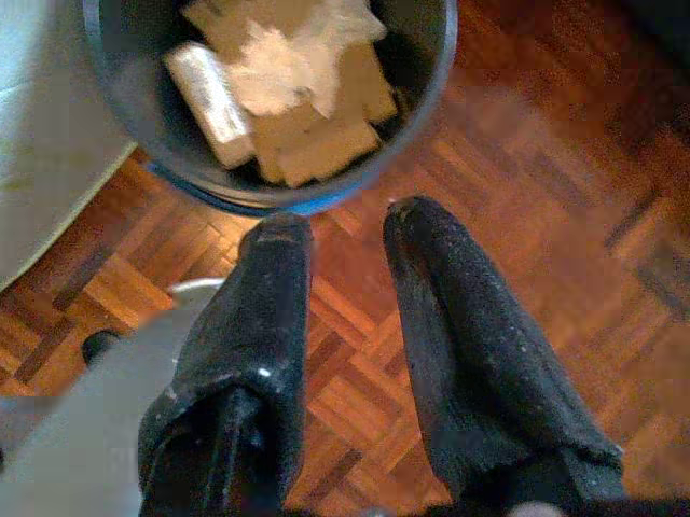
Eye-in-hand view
> delta depth the spot at pixel (345, 471) vs the spot at pixel (217, 74)? Answer in a sentence.
Along the optical axis, the spot at pixel (345, 471) is offset behind the spot at pixel (217, 74) by 0.276 metres.
> The spot at pixel (433, 248) or the spot at pixel (354, 96), which one's closer? Answer in a sentence.
Between the spot at pixel (354, 96) and the spot at pixel (433, 248), the one that comes first in depth is the spot at pixel (433, 248).
> In this picture, how far from the camera is the spot at pixel (623, 439)? Answer in a sentence.
The spot at pixel (623, 439) is at a depth of 0.730 metres.
> distance camera the spot at pixel (375, 424)
Answer in a sentence.
The distance between the lens and the spot at pixel (375, 424) is 0.711 metres.
> What is the Euclidean distance between the spot at pixel (375, 424) and the spot at pixel (354, 96)? Answer in a sentence.
The vector from the spot at pixel (375, 424) to the spot at pixel (354, 96) has a length of 0.516 metres.
> What's the range from the camera to the spot at pixel (505, 182)? Answer in a sentence.
The distance from the camera to the spot at pixel (505, 182) is 0.675 metres.
> Please give distance of the spot at pixel (345, 471) from the spot at pixel (623, 439). Answer in a sentence.
The Euclidean distance from the spot at pixel (345, 471) to the spot at pixel (623, 439) measures 0.479 metres.
